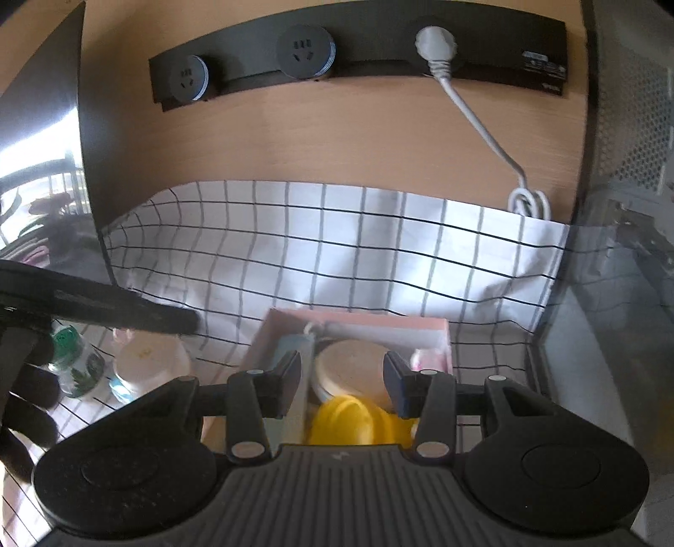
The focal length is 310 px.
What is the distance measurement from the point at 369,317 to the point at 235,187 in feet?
0.78

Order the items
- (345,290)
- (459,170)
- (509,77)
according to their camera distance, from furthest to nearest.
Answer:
(345,290)
(459,170)
(509,77)

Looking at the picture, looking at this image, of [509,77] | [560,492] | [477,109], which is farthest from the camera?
[477,109]

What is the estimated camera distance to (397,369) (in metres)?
0.11

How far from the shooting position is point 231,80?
0.954 feet

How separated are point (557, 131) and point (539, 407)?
31.8 cm

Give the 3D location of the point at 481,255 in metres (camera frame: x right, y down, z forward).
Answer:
(0.149, -0.032, 0.316)

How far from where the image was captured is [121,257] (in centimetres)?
46.5

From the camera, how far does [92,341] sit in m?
0.38

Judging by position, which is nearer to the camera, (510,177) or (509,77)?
(509,77)

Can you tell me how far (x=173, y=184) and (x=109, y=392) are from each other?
306 millimetres

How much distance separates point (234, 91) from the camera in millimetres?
307

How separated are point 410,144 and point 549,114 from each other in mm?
161

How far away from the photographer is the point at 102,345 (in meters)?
0.38

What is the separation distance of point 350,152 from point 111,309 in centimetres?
28.5

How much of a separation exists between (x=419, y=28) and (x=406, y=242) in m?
0.24

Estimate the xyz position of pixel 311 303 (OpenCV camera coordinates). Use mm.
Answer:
(-38, 22, 384)

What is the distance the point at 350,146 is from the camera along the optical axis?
0.32 m

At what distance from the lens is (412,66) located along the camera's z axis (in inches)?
9.82

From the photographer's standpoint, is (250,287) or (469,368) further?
(250,287)

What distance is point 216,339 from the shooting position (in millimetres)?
399

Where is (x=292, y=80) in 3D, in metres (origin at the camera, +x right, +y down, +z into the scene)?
(-0.054, -0.223, 0.289)
